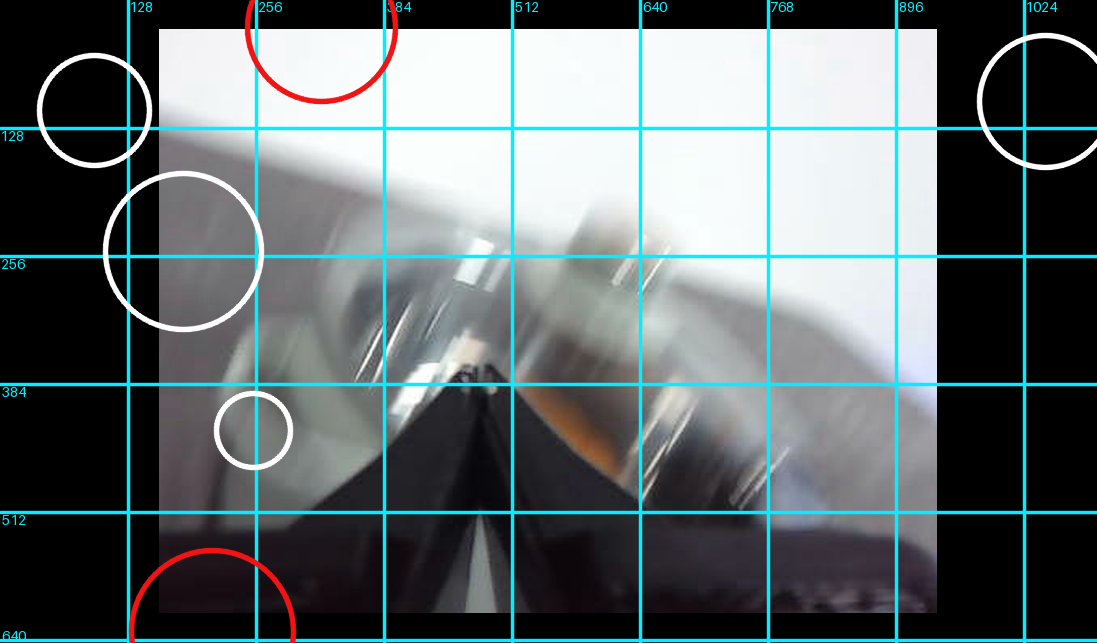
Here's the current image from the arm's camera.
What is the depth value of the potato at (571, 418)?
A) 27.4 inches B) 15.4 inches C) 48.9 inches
B
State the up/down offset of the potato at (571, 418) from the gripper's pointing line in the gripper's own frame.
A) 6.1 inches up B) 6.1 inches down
B
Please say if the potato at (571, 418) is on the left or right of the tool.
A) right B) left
A
